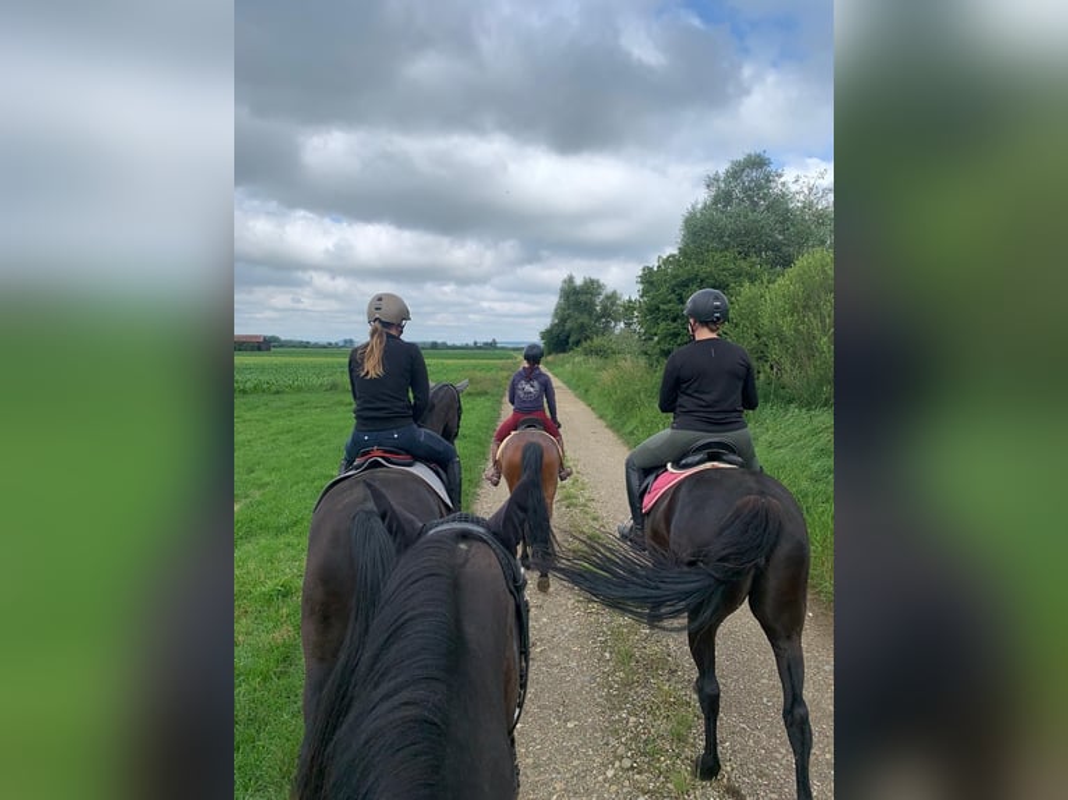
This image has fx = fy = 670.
- the riding boot seen at 635,503 end-to-end length: 51 cm
- closest to lens, the red saddle cloth seen at 674,480 or the riding boot seen at 635,503: the red saddle cloth
- the rider wearing black helmet seen at 697,400 camera distance: 331 cm
- the rider wearing black helmet seen at 697,400 breadth: 47 cm
